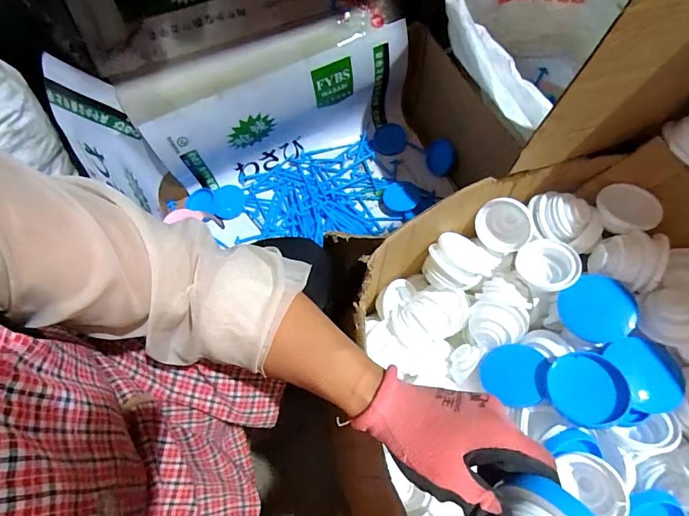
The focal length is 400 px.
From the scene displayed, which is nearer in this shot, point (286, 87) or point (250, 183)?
point (286, 87)

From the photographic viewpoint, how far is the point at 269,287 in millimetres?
333

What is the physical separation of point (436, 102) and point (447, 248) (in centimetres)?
53.3

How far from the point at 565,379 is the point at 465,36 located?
553 mm

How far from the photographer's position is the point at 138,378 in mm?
395

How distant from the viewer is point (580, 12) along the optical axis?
75.9cm

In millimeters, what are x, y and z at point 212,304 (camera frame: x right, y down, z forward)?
(-107, 38, 321)

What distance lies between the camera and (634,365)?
0.45 meters

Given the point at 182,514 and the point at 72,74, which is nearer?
the point at 182,514

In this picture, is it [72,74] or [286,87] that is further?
[286,87]

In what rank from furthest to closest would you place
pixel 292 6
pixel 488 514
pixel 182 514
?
pixel 292 6, pixel 182 514, pixel 488 514

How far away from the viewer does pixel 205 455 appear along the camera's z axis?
434 mm

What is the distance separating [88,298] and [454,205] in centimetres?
40.0

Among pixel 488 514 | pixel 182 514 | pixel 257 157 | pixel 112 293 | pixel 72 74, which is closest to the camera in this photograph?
pixel 488 514

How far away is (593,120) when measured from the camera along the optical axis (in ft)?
1.47

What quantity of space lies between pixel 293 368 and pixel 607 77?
1.308ft

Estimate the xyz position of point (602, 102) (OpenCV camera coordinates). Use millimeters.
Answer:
(272, -164, 419)

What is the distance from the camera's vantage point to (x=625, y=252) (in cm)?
48.3

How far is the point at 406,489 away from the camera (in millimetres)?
489

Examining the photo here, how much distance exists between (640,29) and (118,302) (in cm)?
47.4

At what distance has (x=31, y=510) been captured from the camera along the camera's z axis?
0.19 m

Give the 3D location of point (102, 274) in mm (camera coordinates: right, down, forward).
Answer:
(-159, 11, 260)

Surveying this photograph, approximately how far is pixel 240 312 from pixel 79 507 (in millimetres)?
151
